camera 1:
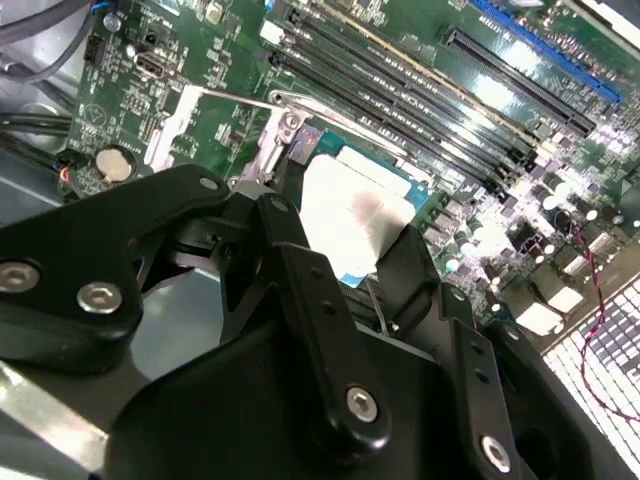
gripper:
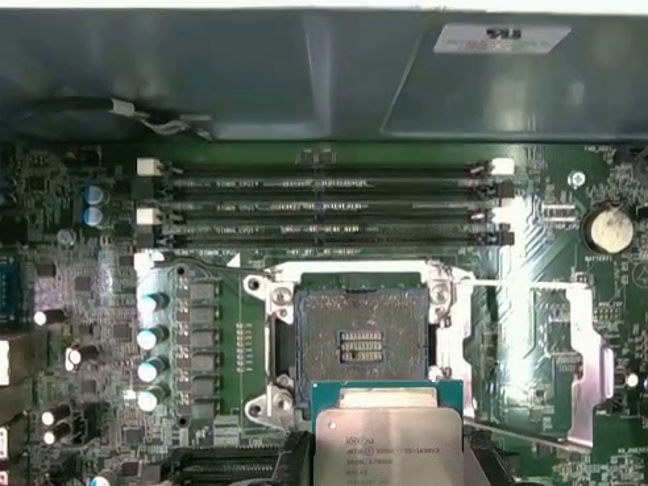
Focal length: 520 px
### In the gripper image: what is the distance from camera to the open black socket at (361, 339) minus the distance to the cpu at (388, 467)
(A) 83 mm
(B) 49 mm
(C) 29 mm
A

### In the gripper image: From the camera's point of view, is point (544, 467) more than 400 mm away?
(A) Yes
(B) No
B

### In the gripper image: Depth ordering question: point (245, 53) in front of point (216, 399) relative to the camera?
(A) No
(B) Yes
B

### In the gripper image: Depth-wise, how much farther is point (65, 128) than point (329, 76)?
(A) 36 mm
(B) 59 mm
B

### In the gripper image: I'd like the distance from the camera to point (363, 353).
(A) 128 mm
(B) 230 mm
B

